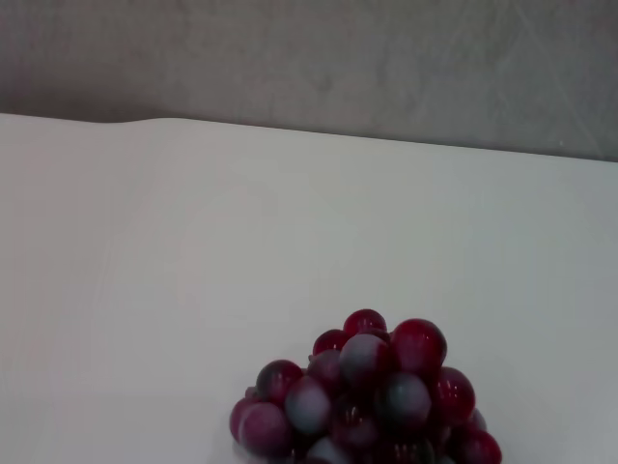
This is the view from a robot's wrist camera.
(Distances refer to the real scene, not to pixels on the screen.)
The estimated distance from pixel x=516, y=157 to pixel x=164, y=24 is 29.7cm.
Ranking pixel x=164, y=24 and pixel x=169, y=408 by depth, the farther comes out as pixel x=164, y=24.
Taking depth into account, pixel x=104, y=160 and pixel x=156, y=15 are 11.6cm apart.
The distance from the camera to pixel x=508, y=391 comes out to 30.3cm.
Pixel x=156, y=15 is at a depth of 44.1cm.
